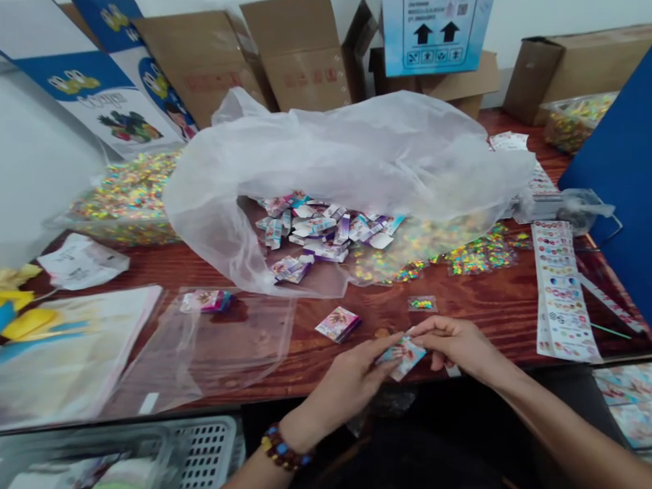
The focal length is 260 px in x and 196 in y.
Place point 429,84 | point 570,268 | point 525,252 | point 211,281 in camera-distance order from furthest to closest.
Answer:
1. point 429,84
2. point 211,281
3. point 525,252
4. point 570,268

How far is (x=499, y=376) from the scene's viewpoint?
0.743ft

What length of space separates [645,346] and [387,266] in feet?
1.385

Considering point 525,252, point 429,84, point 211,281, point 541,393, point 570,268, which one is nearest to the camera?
point 541,393

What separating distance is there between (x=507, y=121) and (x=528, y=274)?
92.7 cm

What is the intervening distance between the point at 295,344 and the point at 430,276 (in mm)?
279

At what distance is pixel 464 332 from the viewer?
0.889ft

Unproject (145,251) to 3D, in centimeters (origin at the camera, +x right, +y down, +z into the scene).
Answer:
(-41.0, 2.7, 70.7)

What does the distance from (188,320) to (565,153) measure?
105.8 cm

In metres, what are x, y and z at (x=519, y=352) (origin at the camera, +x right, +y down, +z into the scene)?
(0.282, 0.211, 0.319)

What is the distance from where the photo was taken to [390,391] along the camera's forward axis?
82.7 centimetres

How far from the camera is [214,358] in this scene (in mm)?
442

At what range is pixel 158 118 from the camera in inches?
34.42

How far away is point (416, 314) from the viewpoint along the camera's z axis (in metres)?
0.405

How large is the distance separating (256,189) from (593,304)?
62.5cm

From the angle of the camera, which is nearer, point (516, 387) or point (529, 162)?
point (516, 387)

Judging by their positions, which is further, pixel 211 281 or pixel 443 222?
pixel 211 281

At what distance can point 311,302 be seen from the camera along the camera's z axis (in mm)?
479

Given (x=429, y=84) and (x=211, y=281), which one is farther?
(x=429, y=84)

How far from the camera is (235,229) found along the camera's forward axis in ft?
1.365

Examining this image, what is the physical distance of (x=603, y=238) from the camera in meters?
0.386

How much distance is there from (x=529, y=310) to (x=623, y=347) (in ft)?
0.437

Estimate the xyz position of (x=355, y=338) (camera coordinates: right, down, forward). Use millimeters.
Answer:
(48, 203, 407)
